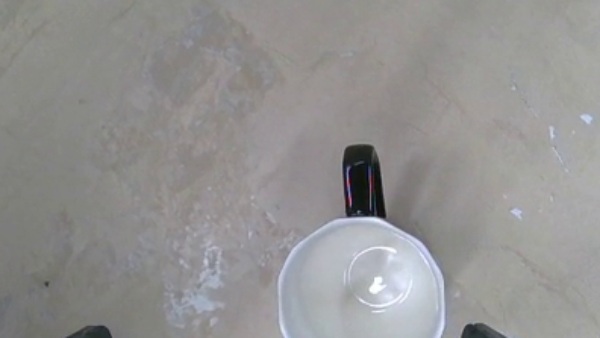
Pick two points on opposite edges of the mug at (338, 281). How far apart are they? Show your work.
Actual size ≈ 7.8 cm
Edge pixels: (279, 313), (417, 239)
Size in pixels = √((417 - 279)² + (313 - 239)²) = 157 px
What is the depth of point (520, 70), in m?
0.37
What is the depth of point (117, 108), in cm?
42.6
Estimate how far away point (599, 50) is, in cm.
36.1
